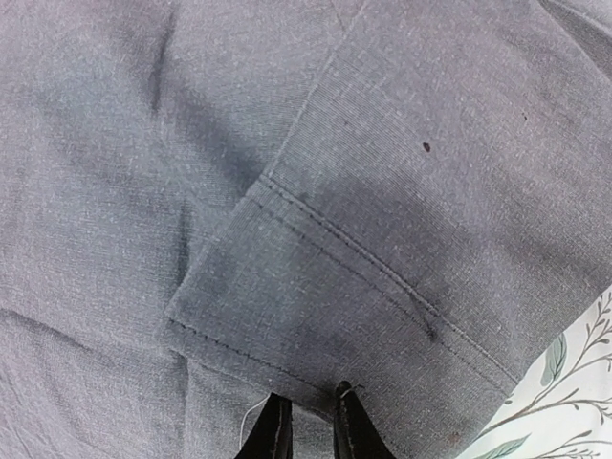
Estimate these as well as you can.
<question>Report the grey cloth at (288, 198)'s offset above or below the gripper's aim line in the end effector's frame. [cm] Format: JSON Count up as positive.</question>
<answer>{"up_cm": 5.4}</answer>
<question>how far is the grey cloth at (288, 198) in front of gripper along the direction its pointing
[cm] Format: JSON</question>
<answer>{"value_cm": 2.8}</answer>
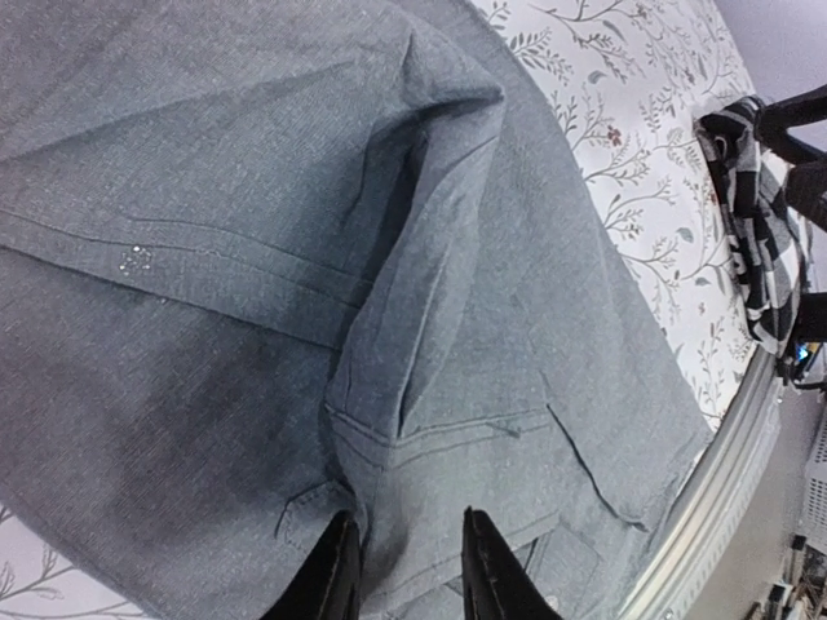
<question>Report the grey cloth at (314, 277)'s offset above or below the gripper's aim line in the end effector's frame. [cm] Format: JSON Count up as positive.</question>
<answer>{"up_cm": 3.8}</answer>
<question>how far is the grey cloth at (314, 277) in front of gripper along the direction its pointing
[cm] Format: JSON</question>
<answer>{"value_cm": 6.0}</answer>
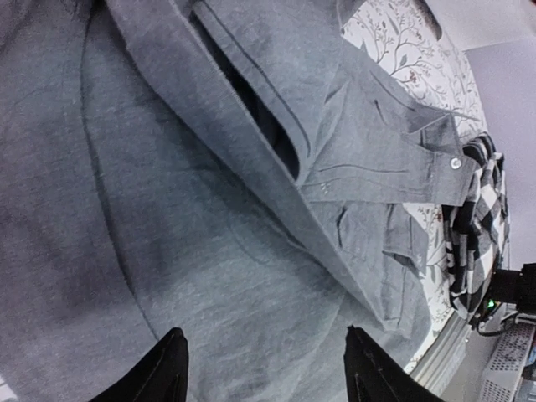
<question>Report the grey cloth at (155, 215)'s offset above or below the gripper's aim line in the end effector's frame. [cm] Format: JSON Count up as positive.</question>
<answer>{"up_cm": 2.0}</answer>
<question>how far is the grey cloth at (155, 215) in front of gripper along the direction its pointing
[cm] Format: JSON</question>
<answer>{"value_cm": 5.7}</answer>
